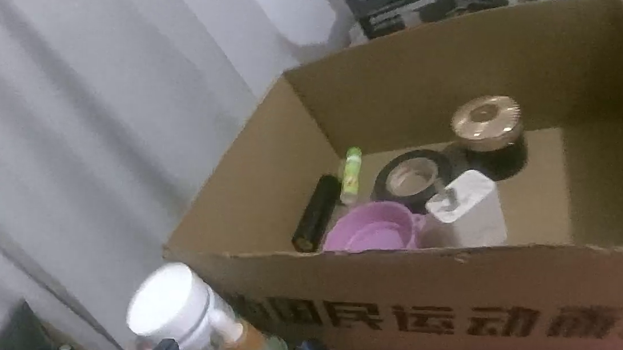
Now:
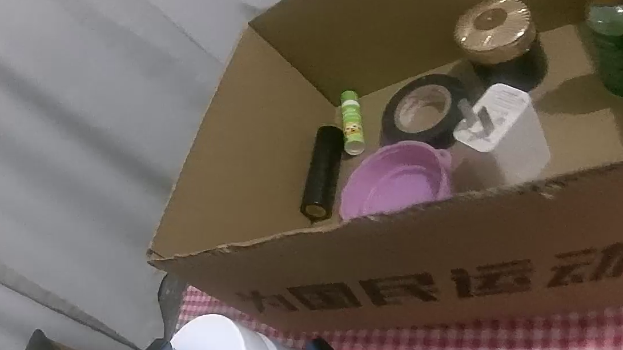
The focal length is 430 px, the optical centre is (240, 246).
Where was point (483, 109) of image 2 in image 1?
[453, 189]
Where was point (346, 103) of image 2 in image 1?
[351, 158]
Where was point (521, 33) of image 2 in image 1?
[508, 128]
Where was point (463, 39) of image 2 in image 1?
[458, 126]
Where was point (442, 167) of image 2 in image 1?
[414, 228]
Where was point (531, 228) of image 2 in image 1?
[451, 282]
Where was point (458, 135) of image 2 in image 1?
[429, 205]
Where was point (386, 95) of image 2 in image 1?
[385, 159]
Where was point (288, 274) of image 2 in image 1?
[271, 286]
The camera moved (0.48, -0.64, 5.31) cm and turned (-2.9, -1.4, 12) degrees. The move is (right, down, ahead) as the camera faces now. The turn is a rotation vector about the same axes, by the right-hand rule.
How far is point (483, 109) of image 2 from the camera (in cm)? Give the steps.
Same point in image 1: (453, 189)
Lens distortion: too large to triangulate
Depth by eye ≈ 18.0 cm
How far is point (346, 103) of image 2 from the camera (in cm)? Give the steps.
Same point in image 1: (351, 158)
Lens distortion: too large to triangulate
Depth by eye ≈ 32.5 cm
